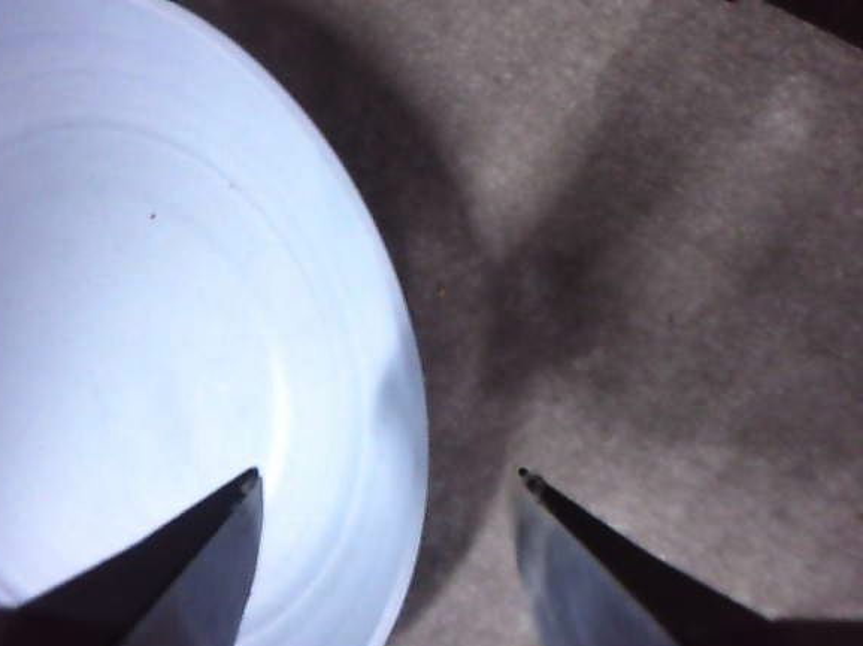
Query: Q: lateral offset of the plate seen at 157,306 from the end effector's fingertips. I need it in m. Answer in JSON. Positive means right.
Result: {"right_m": -0.062}
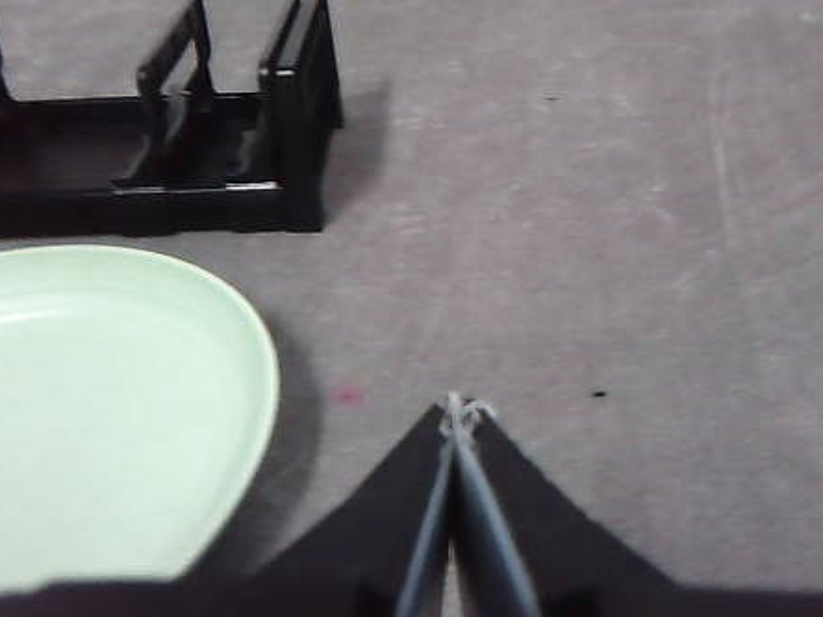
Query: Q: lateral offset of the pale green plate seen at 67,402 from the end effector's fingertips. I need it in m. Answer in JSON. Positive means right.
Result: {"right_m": -0.140}
